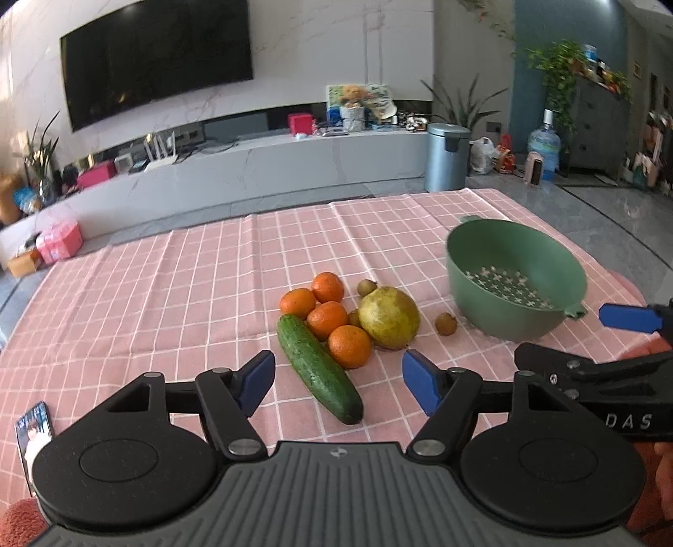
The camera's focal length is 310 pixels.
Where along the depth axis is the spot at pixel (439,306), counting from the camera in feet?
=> about 1.3ft
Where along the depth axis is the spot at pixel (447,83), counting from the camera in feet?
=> about 5.8ft
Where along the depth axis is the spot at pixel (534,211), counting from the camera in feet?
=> about 4.9ft
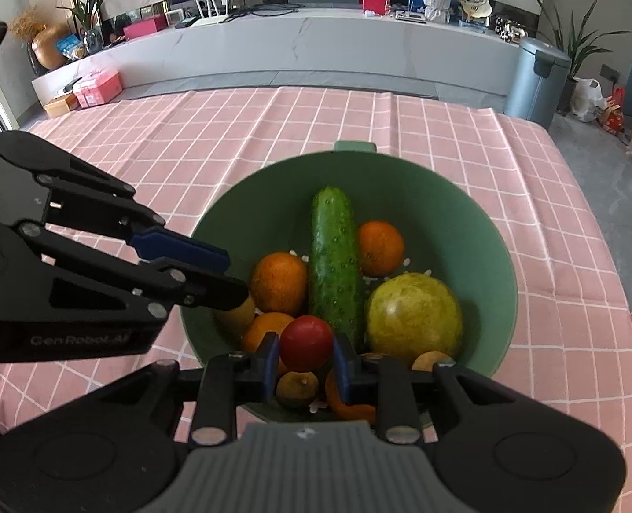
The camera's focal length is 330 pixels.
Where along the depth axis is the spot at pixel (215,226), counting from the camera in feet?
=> about 0.7ft
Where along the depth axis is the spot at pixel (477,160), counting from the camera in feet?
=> about 1.2ft
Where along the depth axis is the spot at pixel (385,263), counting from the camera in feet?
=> about 0.8ft
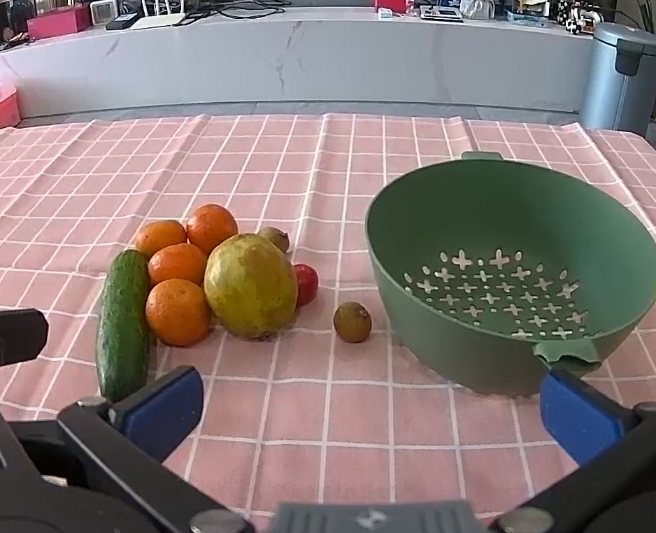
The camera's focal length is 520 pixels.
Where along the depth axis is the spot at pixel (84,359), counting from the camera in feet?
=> about 1.1ft
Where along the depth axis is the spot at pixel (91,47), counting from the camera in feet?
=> about 5.5ft
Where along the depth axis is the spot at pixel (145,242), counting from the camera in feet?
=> about 1.3ft
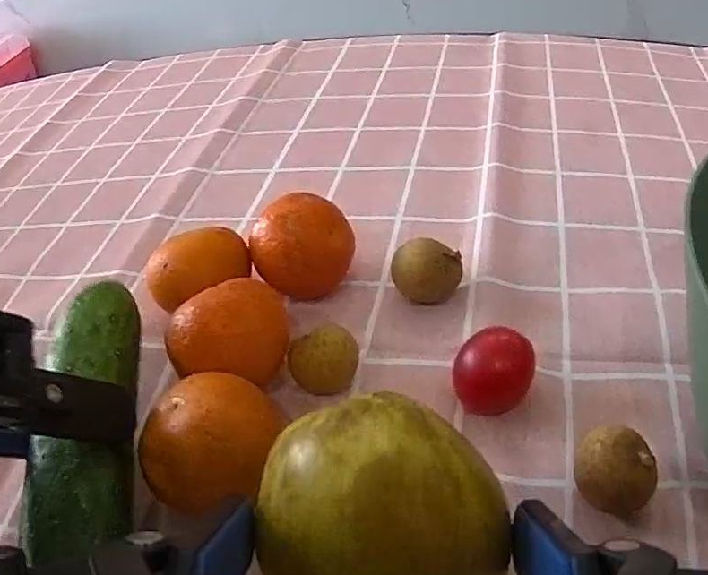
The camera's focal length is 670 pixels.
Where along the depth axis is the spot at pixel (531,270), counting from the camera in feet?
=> about 0.9ft
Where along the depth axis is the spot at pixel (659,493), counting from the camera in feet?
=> about 0.6ft
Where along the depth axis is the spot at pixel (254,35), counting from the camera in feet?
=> about 5.5ft
